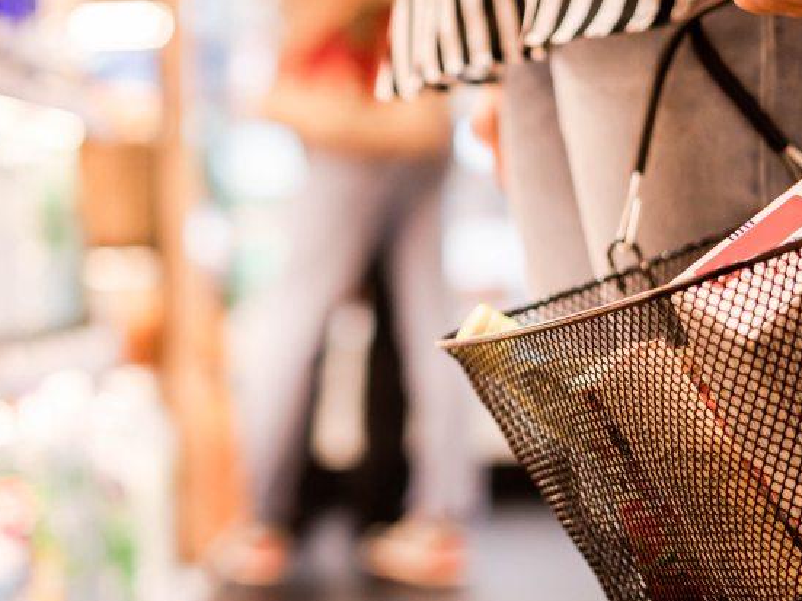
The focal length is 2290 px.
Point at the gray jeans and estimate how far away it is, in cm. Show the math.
Location: (334, 277)
Opposite edges: (281, 523), (366, 159)
Size in pixels = √((366 − 281)² + (523 − 159)²) = 374 px
True size ≈ 72.1 cm
Distance = focal length × true size ÷ size in pixels = 2290 × 72.1 ÷ 374 = 441.5 cm
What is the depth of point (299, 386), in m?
4.430
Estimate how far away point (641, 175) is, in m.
2.090
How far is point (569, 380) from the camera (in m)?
1.961
